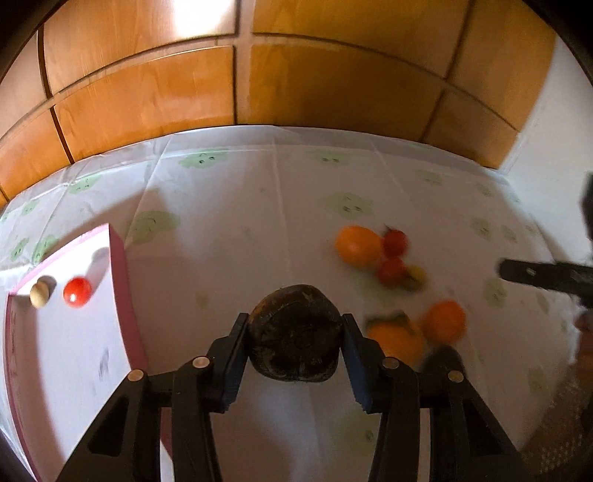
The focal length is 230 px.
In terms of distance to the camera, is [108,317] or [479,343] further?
[479,343]

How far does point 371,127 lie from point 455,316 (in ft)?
1.249

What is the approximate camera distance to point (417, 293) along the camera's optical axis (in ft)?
0.635

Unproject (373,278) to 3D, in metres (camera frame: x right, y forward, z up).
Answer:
(0.071, 0.197, -0.018)

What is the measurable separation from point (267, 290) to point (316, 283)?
0.041 metres

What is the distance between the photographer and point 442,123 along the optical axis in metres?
0.363

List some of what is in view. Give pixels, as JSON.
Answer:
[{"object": "tray", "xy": [74, 352]}]

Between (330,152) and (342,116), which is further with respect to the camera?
(342,116)

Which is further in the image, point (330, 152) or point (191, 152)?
point (330, 152)

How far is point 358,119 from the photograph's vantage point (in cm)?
36.0

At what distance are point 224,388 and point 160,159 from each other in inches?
12.35

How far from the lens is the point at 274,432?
0.384 ft

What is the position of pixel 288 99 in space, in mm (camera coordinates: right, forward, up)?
(-10, 316, 266)

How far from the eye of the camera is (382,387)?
64 millimetres

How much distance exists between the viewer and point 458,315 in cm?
14.7

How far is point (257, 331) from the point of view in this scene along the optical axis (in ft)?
0.313

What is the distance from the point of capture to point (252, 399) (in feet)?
0.422

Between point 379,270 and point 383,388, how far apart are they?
0.453 ft
